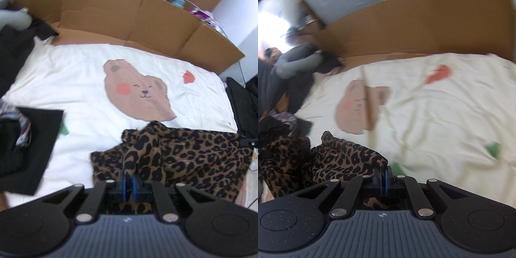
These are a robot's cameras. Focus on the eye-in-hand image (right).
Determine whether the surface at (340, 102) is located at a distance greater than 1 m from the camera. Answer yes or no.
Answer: No
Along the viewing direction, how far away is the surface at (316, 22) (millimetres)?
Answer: 525 mm
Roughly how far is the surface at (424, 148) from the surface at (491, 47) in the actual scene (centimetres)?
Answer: 33.1 cm
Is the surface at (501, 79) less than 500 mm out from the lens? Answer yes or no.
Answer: Yes
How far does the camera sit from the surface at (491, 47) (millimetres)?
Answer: 273 mm
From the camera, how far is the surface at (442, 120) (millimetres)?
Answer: 283 mm
